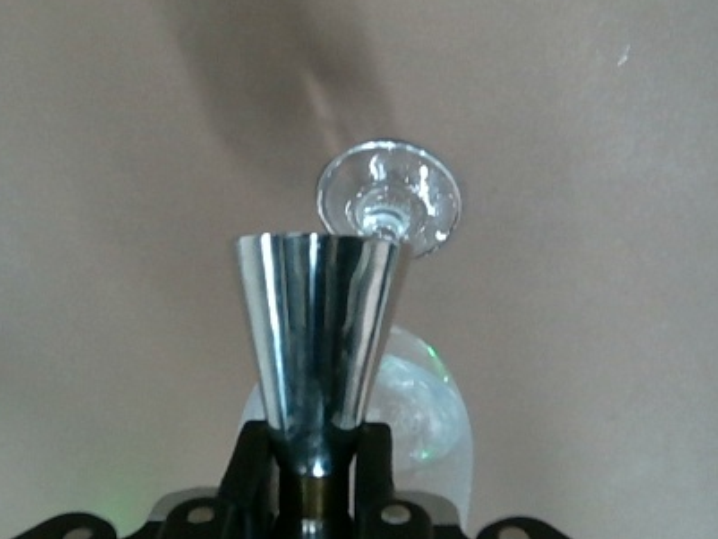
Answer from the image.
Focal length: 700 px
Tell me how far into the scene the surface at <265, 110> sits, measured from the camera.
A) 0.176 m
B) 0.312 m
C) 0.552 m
B) 0.312 m
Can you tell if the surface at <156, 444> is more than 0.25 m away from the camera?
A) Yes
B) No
A) Yes
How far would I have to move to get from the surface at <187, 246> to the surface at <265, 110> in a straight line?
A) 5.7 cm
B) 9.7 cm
B) 9.7 cm
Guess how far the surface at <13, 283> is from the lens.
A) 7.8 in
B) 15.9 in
B) 15.9 in
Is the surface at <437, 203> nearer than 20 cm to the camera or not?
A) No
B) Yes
A) No
